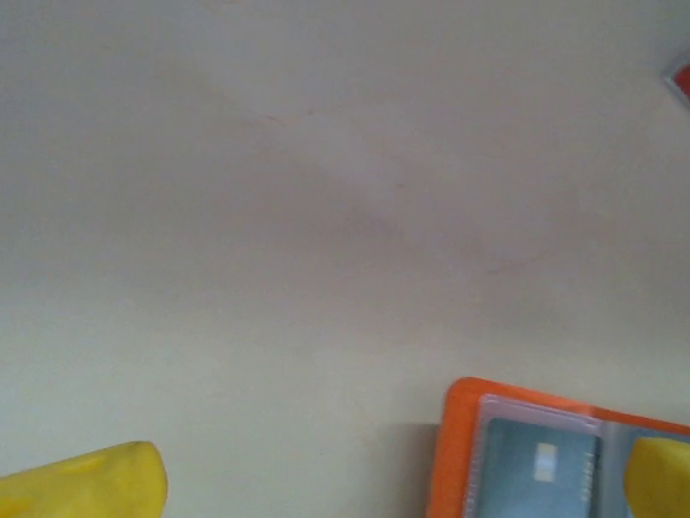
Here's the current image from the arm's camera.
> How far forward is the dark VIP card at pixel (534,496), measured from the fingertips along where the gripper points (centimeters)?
3.1
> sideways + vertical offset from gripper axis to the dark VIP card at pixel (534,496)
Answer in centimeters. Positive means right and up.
[4.3, -4.5]
